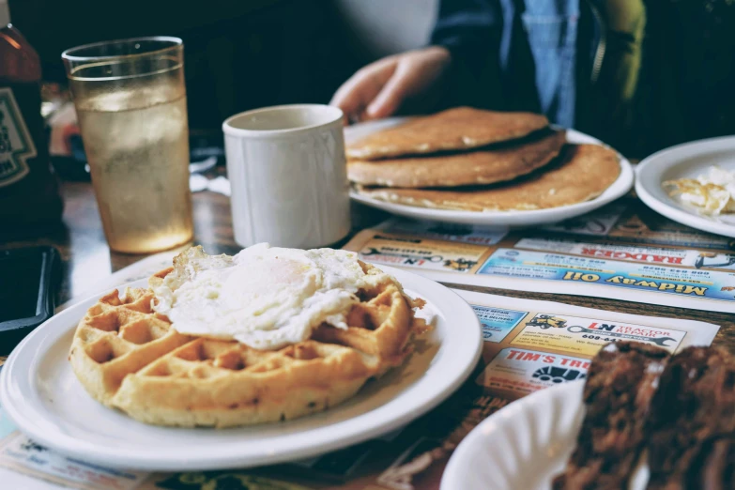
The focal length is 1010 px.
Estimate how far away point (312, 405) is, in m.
0.510
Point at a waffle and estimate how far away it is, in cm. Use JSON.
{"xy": [233, 368], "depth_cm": 52.2}
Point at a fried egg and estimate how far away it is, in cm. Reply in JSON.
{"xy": [262, 293], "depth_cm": 55.1}
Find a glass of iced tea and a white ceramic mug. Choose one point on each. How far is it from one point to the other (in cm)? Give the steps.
Glass of iced tea: pixel (134, 138), depth ≈ 71.7 cm
White ceramic mug: pixel (288, 176), depth ≈ 70.8 cm
Difference in the image plane ≈ 11.3 cm
Depth difference = 71.7 - 70.8 = 0.9 cm
Distance = √(difference in the image plane² + depth difference²) = √(11.3² + 0.9²) = 11.3 cm
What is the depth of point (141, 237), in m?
0.747
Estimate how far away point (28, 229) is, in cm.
81.4
